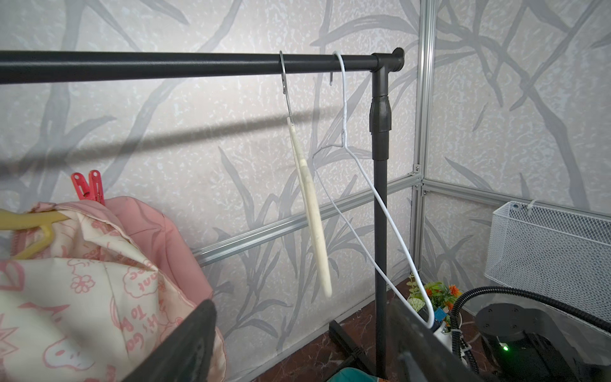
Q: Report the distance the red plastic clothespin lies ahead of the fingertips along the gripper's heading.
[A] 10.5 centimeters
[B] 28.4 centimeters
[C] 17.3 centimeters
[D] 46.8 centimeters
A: [C] 17.3 centimeters
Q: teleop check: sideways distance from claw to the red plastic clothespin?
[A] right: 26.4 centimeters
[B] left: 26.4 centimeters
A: [B] left: 26.4 centimeters
